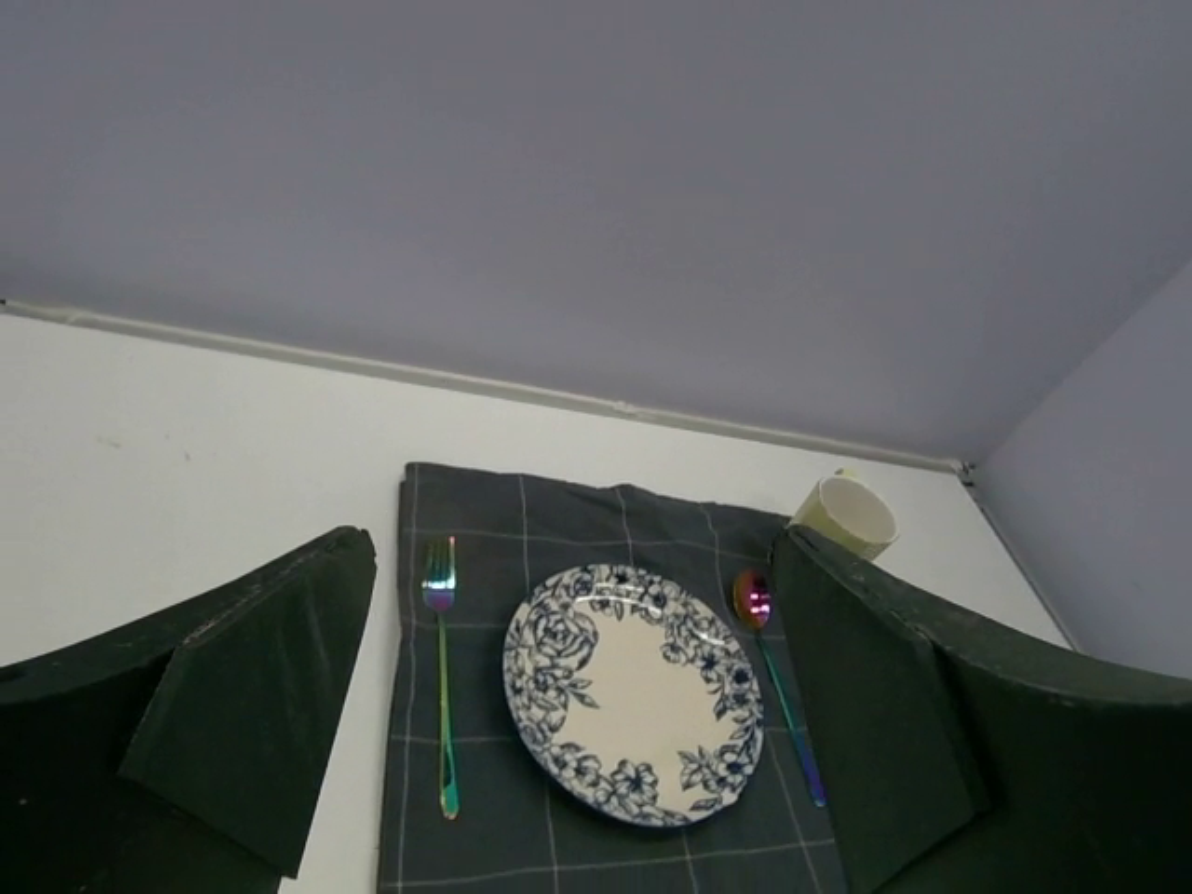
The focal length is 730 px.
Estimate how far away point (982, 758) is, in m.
0.070
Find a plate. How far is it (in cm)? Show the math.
Pixel: (630, 684)
Edges: (532, 594), (736, 798)
Span in pixels = sqrt((736 - 532)^2 + (798 - 594)^2) = 288 px
Actual span ≈ 21.1 cm
Distance = focal length * actual span / span in pixels = 730 * 21.1 / 288 = 53.5 cm
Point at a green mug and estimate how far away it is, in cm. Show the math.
Pixel: (842, 507)
Edges: (813, 492), (887, 545)
Span in pixels = sqrt((887 - 813)^2 + (545 - 492)^2) = 91 px
Actual span ≈ 7.9 cm
Distance = focal length * actual span / span in pixels = 730 * 7.9 / 91 = 63.4 cm
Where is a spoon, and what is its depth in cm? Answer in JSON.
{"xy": [751, 595], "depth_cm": 66.9}
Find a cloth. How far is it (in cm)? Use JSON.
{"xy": [524, 837], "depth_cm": 46.0}
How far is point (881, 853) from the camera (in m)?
0.096
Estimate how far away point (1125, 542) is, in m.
0.838
